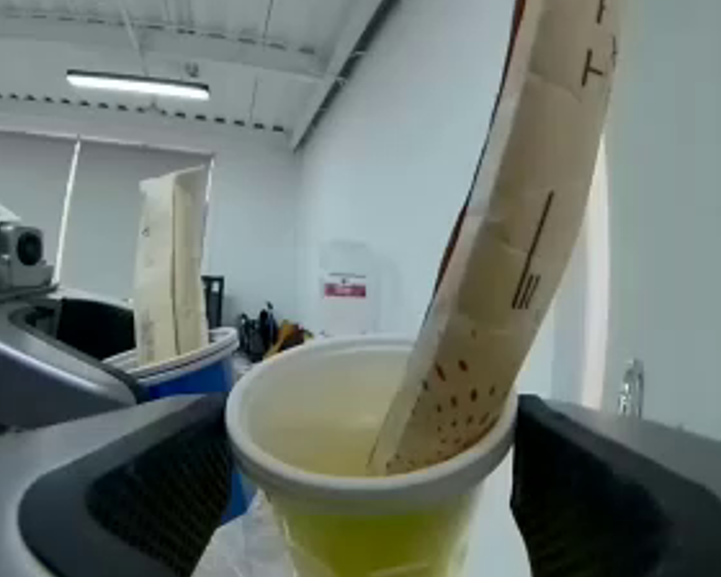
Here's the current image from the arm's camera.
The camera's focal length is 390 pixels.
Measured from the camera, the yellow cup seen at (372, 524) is 7.0cm away.
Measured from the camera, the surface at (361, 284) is 168.2cm away.
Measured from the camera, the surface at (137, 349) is 18.9cm away.
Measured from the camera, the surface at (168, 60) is 253.2cm away.
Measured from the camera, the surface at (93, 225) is 364.3cm away.
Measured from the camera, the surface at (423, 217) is 145.9cm away.
